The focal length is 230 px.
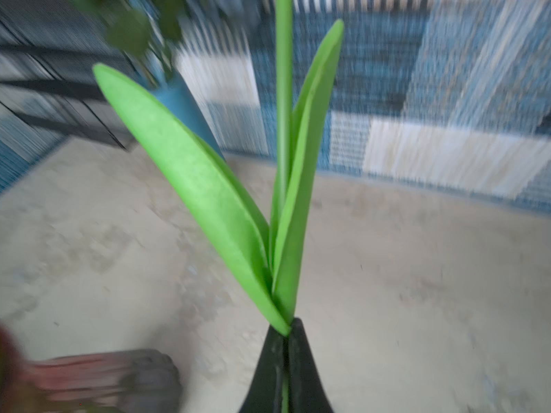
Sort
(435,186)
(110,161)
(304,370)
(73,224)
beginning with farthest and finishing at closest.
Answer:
(110,161) → (73,224) → (435,186) → (304,370)

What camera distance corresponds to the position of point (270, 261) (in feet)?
0.267

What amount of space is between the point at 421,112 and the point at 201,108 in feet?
1.414

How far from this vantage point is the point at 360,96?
1.201ft

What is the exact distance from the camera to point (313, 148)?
7.8 centimetres

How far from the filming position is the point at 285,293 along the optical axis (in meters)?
0.082

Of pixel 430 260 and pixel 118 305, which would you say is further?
pixel 118 305

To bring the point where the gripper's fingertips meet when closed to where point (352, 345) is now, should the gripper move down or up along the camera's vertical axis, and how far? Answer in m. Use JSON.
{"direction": "down", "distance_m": 0.119}

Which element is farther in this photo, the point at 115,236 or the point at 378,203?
the point at 115,236

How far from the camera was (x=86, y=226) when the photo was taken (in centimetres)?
48.5

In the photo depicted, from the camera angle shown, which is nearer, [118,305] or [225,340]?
[225,340]

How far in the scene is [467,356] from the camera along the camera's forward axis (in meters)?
0.273

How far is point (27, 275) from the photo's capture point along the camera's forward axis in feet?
1.439

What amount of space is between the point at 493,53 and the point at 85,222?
28.15 inches

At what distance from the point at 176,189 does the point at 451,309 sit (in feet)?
1.226

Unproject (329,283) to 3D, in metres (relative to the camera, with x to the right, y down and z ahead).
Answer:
(0.081, 0.108, 0.346)

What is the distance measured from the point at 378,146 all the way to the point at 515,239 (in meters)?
0.244

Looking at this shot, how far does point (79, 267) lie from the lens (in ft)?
1.415

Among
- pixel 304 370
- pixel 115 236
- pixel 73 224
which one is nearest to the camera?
pixel 304 370

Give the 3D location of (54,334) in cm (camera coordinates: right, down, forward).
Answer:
(-33.5, 18.2, 37.0)

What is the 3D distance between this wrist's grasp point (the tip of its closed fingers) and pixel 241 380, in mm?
260

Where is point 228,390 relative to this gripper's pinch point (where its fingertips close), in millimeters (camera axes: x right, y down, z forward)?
(-60, 164, 199)

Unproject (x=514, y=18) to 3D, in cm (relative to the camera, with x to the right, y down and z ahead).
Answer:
(25.9, -19.1, 23.8)

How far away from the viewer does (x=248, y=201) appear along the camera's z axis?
0.266ft

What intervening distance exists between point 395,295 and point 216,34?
0.471 meters

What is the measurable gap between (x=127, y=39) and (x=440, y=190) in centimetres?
49.7

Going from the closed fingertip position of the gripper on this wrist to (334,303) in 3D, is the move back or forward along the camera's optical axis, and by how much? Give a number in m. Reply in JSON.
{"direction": "forward", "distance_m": 0.235}
